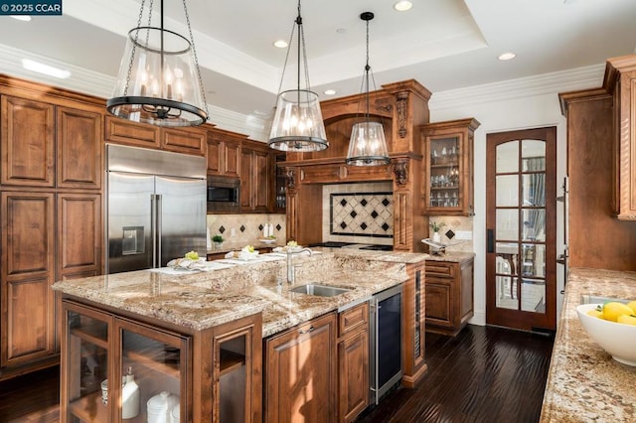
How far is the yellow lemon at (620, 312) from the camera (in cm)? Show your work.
Endpoints: (601, 310), (635, 313)
Real span ≈ 11.8 cm
Apparent span = √((635 − 601)² + (313 − 310)²) = 34 px
Focal length ≈ 380 px
Distance from the camera = focal length × real span ÷ apparent span = 380 × 11.8 ÷ 34 = 131.9 cm
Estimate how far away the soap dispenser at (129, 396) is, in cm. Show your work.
Endpoints: (130, 366), (130, 419)
Real span ≈ 24.1 cm
Apparent span = 419 − 366 = 53 px
Distance from the camera = focal length × real span ÷ apparent span = 380 × 24.1 ÷ 53 = 172.8 cm
